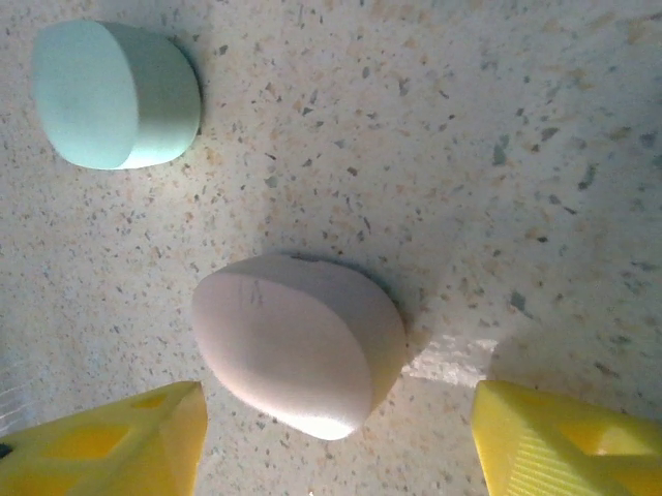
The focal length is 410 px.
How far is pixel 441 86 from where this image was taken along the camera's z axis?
0.273 feet

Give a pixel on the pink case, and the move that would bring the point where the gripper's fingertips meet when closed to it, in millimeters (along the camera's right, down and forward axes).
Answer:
[300,346], offset (-9, -14, -3)

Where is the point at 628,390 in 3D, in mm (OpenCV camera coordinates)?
(59, 27, 79)

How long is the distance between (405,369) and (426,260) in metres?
0.03

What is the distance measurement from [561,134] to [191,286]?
0.424 feet

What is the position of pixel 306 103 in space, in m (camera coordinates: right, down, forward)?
(-0.007, -0.038, 0.103)

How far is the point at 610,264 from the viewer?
7.5cm

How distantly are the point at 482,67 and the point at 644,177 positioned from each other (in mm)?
35

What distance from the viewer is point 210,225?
13.7 cm

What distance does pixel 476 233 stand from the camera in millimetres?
88

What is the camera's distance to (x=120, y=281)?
0.607 feet

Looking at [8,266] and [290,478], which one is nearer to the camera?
[290,478]

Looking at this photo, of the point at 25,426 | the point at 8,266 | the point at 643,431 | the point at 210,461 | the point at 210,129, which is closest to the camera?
the point at 643,431

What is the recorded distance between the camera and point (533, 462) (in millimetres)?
66

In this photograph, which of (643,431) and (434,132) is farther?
(434,132)

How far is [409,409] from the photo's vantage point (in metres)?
0.11

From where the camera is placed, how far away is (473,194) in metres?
0.09

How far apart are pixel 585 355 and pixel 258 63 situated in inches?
4.11
